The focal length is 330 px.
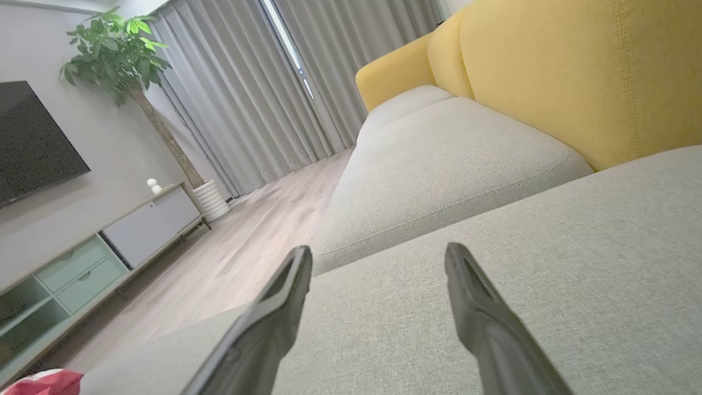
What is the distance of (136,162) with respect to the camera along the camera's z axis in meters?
3.07

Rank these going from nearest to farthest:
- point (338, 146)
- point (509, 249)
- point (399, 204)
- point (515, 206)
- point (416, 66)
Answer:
point (509, 249) < point (515, 206) < point (399, 204) < point (416, 66) < point (338, 146)

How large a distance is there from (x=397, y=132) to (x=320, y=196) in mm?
1285

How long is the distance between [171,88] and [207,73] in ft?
1.49

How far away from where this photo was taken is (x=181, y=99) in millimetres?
3823

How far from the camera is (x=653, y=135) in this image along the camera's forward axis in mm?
463

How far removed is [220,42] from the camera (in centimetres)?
358.9

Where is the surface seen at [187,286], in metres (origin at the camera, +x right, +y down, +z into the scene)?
(-0.939, 0.517, 1.943)

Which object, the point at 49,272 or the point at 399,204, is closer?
the point at 399,204

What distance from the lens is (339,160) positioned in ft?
10.82

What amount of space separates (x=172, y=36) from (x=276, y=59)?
1079 mm

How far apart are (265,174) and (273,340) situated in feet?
13.34

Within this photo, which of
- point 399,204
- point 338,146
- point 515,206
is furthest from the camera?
point 338,146

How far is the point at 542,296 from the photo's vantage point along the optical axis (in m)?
0.25

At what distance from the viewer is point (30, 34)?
104.05 inches

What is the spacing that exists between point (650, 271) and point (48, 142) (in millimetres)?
3131

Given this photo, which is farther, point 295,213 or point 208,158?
point 208,158

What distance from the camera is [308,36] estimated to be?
3466mm

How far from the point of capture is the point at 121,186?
111.88 inches

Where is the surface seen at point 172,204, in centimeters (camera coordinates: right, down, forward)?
(-143.6, 6.5, 278.3)

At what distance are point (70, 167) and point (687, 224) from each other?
10.240 feet

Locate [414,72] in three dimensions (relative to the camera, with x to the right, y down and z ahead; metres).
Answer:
(0.486, -0.951, 2.614)

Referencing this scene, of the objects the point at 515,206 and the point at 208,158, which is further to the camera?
the point at 208,158
